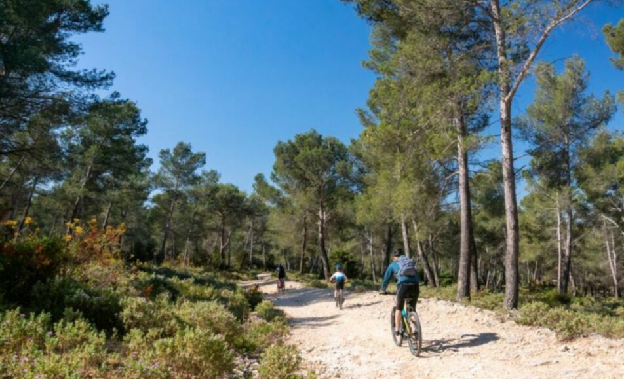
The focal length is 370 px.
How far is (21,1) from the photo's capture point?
472 inches

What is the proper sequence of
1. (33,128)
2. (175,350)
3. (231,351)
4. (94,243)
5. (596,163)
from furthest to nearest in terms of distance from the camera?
(596,163), (33,128), (94,243), (231,351), (175,350)

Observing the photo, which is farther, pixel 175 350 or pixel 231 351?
pixel 231 351

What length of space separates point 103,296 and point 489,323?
25.4ft

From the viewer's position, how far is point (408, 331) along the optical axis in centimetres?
645

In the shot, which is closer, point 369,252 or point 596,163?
point 596,163

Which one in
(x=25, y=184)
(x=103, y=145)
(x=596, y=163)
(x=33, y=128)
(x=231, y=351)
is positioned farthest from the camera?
(x=25, y=184)

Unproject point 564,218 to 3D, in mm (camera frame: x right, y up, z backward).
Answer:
(17253, -1969, -25312)

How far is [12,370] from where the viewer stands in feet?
11.0

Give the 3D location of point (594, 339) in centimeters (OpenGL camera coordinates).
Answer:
(456, -242, -598)

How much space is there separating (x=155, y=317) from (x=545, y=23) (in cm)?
1087

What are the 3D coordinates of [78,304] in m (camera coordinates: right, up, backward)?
(-3.75, -1.84, -5.96)

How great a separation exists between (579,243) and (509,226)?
2890cm

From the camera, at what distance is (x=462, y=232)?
11836 mm

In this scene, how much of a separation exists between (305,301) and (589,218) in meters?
19.6

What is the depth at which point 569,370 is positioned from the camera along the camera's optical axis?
4988 mm

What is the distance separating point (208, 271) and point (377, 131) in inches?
860

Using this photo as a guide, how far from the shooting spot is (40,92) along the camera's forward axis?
43.7 feet

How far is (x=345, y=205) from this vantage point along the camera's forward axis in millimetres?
27938

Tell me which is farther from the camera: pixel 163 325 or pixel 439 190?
pixel 439 190

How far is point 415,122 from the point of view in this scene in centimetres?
1141

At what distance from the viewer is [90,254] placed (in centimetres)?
877

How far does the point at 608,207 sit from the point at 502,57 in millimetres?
17742
